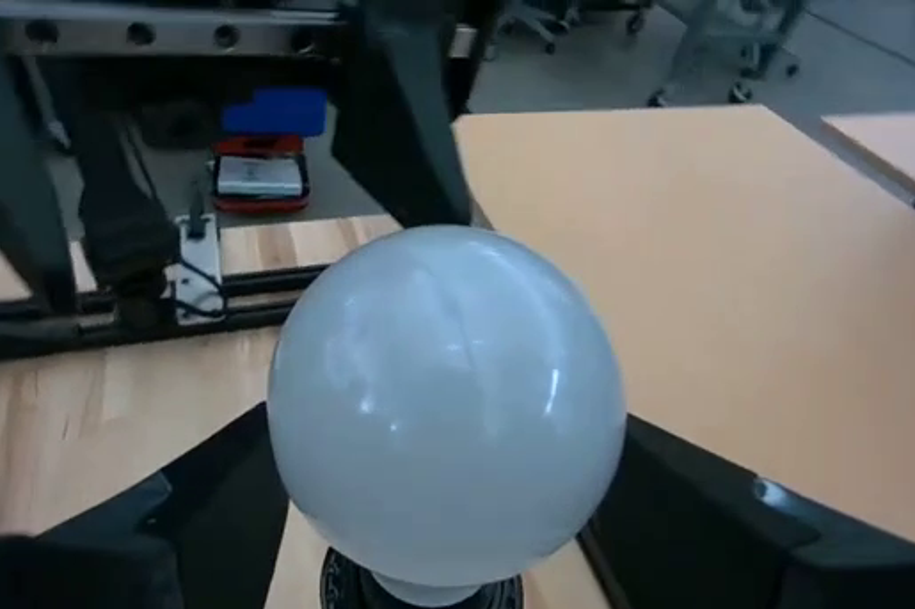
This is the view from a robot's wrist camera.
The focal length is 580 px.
Quick check: width of the globe at 448,409? 5.5 centimeters
Give the depth of the globe at 448,409 relative to the camera. 7.8 centimeters
